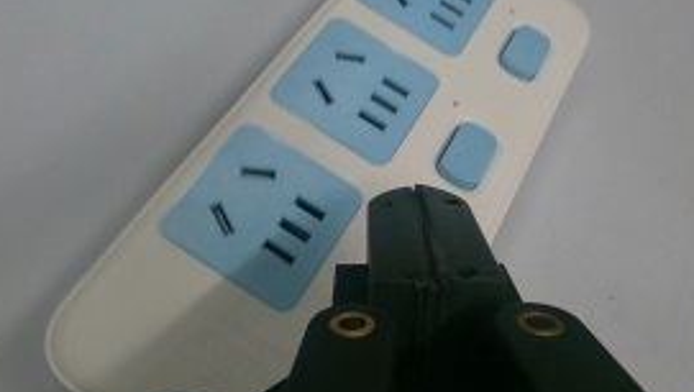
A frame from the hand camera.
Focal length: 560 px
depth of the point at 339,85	14.3 centimetres
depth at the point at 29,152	14.9 centimetres
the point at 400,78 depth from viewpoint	14.7 centimetres
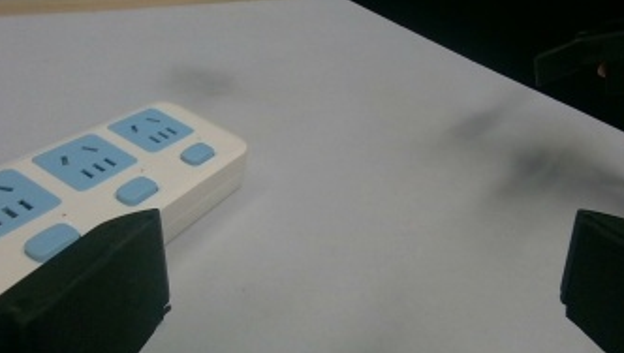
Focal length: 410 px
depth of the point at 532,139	42.0 centimetres
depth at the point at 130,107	29.5 centimetres
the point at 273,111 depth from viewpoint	33.8 centimetres
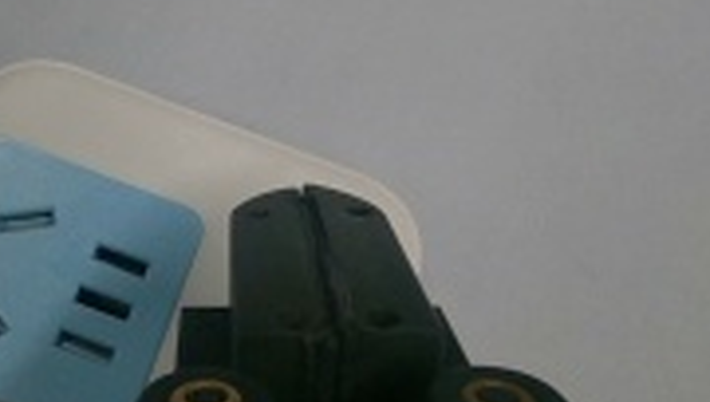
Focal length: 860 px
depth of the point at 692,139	18.0 centimetres
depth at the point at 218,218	12.0 centimetres
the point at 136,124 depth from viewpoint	12.1 centimetres
